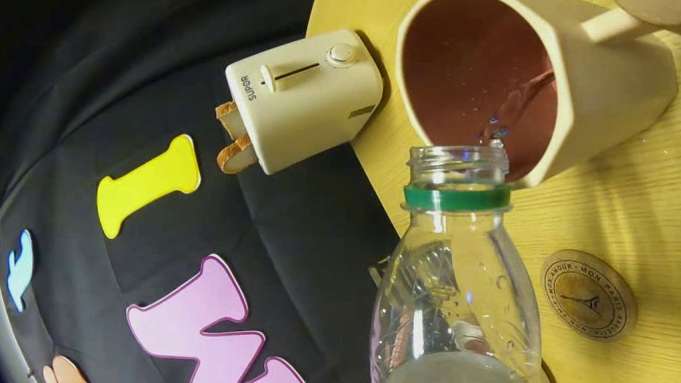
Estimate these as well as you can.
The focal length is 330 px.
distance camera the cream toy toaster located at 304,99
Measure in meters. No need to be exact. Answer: 0.31
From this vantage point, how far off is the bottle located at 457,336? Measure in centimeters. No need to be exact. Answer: 7
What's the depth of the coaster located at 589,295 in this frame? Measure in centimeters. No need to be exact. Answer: 18
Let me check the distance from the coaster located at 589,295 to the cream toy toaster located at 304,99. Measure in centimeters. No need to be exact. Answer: 32
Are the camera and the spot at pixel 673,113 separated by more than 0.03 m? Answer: Yes.
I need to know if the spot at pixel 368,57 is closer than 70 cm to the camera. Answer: Yes.
